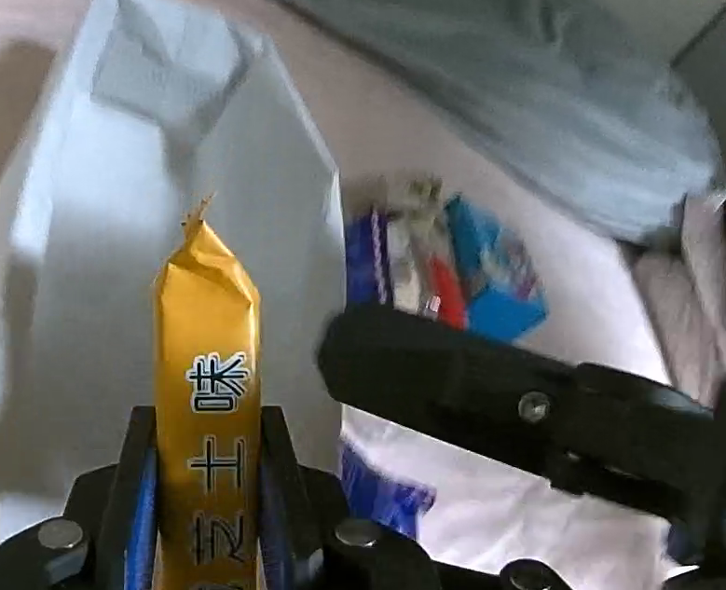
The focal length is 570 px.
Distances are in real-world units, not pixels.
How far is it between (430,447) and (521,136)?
472mm

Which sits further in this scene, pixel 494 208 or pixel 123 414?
pixel 494 208

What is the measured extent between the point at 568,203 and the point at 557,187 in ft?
0.136

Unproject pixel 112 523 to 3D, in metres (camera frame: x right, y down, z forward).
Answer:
(-0.037, 0.036, 0.078)

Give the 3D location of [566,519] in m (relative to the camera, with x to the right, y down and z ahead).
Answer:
(0.182, 0.184, 0.441)

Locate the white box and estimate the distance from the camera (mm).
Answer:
[65, 227], 270 mm

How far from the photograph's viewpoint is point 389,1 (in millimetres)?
613

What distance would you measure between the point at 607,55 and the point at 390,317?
844mm

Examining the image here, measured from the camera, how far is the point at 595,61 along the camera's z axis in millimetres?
757

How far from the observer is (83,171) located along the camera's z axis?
11.58 inches

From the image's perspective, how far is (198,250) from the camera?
0.101m

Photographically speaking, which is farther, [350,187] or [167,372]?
[350,187]

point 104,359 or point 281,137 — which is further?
point 281,137

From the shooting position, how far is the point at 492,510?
0.387 m

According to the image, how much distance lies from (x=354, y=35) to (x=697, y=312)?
66.1 cm

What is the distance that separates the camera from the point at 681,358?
0.794 m

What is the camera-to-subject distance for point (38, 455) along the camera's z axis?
204 millimetres

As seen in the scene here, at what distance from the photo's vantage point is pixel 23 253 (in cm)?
15.2
